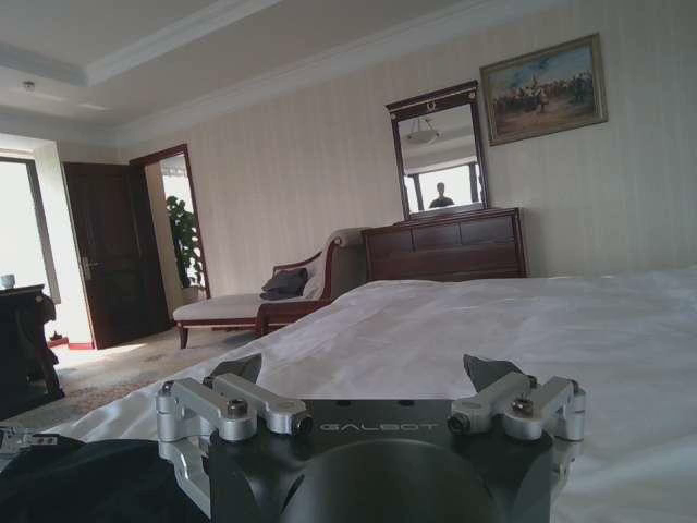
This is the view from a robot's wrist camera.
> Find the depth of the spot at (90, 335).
4.54 m
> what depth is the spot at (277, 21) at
3.13 m
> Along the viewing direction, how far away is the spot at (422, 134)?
3.52 m
